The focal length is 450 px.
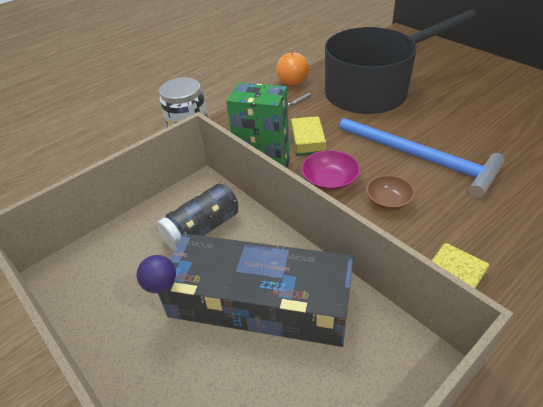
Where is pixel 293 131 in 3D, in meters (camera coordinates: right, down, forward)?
(0.046, -0.148, 0.924)

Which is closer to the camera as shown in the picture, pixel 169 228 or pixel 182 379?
pixel 182 379

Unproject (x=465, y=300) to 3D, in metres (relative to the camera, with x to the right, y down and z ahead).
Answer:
(0.230, 0.115, 0.530)

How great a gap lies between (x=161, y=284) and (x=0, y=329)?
1.452 metres

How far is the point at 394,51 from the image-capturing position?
1.071 metres

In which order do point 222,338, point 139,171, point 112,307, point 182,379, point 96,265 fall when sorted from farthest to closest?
point 139,171 > point 96,265 > point 112,307 > point 222,338 > point 182,379

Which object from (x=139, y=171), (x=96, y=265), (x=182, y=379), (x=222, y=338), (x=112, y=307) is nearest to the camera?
(x=182, y=379)

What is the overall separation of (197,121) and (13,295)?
140.2 centimetres

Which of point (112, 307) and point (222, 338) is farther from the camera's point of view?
point (112, 307)

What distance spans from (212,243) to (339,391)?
264mm

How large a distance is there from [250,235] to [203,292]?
0.609 feet

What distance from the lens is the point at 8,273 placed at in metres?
0.579

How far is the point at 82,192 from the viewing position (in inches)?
28.97

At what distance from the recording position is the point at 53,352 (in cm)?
49.4

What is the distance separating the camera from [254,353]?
1.982ft

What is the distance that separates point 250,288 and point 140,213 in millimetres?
319

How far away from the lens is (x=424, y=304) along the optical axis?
594mm

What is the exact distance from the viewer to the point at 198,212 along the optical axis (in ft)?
2.373

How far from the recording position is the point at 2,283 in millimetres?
1827

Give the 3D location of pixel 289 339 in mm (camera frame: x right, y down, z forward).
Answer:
(25, 187, 616)

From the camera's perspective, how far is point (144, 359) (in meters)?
0.608

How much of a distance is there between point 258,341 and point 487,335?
0.947ft

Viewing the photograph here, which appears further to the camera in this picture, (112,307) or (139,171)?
(139,171)
